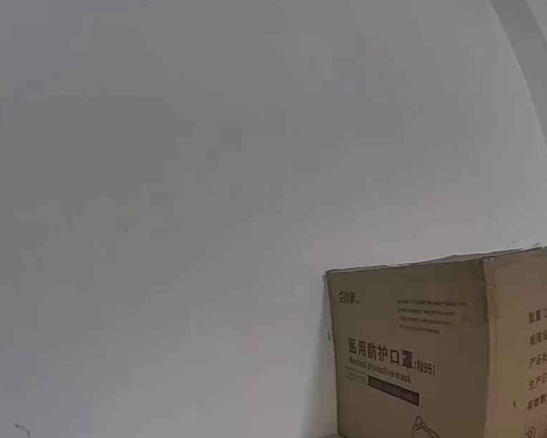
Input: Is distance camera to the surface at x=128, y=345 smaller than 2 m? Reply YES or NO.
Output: YES
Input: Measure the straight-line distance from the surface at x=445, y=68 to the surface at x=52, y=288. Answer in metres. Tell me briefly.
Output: Approximately 1.66 m.
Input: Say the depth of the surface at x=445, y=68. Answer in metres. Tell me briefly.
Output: Roughly 1.57 m from the viewpoint.
